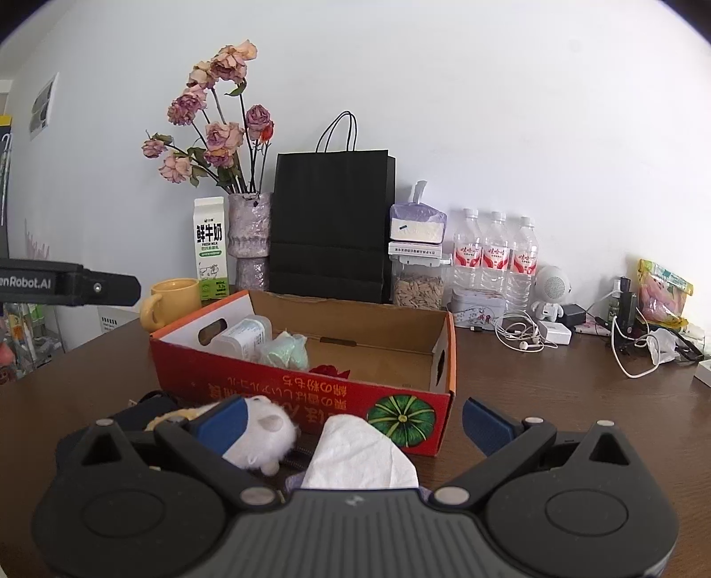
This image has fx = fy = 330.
**How do the spot at (410, 101) and the spot at (389, 447) compare, which is closer to the camera?
[1] the spot at (389, 447) [2] the spot at (410, 101)**
[1]

**Estimate the true distance between the spot at (129, 329) and the cardboard box at pixel (311, 391).
[1] 4.6 inches [2] 18.0 inches [3] 7.2 inches [4] 11.4 inches**
[2]

**The cardboard box at pixel (311, 391) is it farther from camera than the spot at (588, 283)?
[1] No [2] Yes**
[1]

